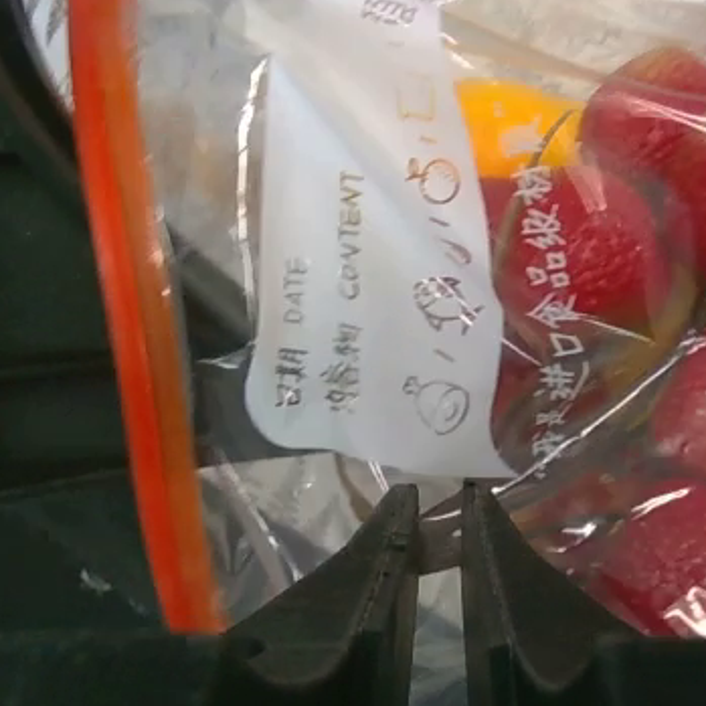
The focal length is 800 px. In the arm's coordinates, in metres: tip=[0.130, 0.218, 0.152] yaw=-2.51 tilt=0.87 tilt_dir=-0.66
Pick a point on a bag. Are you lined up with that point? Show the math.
Bag: pixel (334, 251)
Going straight down, the gripper lands at: (566, 436)
Gap right in the image ≈ -0.023 m
Gap up in the image ≈ 0.048 m
Image right, in the arm's axes = (cos(yaw), sin(yaw)) = (cos(-2.51), sin(-2.51)) = (-0.807, -0.590)
Image up, in the arm's axes = (-sin(yaw), cos(yaw)) = (0.590, -0.807)
Move = gap right * image right + gap up * image up = -0.023 * (-0.807, -0.590) + 0.048 * (0.590, -0.807) = (0.047, -0.025) m
Target = tip + move = (0.130, 0.218) + (0.047, -0.025) = (0.177, 0.193) m
Distance to move = sqrt(0.047^2 + (-0.025)^2) = 0.053 m
Lined up (within 0.02 m)? 0.053 >= 0.02, so no
